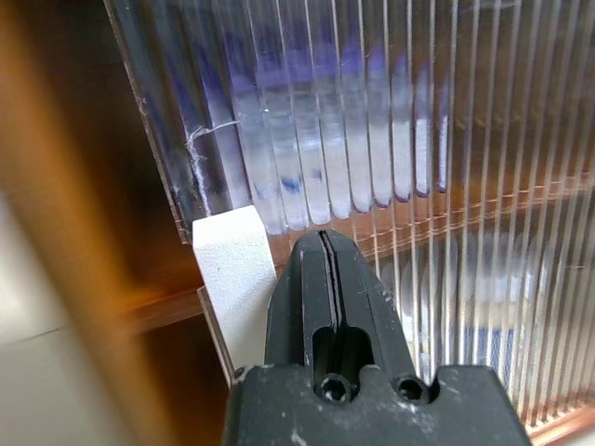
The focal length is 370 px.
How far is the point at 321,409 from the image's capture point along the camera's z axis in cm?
6.1

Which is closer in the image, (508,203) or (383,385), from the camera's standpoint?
(383,385)

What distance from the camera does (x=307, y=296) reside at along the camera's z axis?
81 mm

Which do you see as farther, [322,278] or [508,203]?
[508,203]

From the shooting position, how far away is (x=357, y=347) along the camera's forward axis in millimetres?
74

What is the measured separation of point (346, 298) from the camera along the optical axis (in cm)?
7.9

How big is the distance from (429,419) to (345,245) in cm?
4.6

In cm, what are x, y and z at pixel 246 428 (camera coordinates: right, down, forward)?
(-0.8, 3.2, 5.6)

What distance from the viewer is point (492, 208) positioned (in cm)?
18.1

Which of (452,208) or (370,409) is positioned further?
(452,208)

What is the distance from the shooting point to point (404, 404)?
2.49 inches

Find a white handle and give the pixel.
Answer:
(238,279)

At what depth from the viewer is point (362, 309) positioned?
0.076 meters

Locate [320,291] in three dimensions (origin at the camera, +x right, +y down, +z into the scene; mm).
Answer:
(5, 15, 82)

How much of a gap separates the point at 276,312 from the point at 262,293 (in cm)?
1.5

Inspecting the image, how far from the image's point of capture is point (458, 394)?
62 mm

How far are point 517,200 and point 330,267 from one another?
0.464 ft

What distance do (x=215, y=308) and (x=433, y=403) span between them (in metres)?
0.056
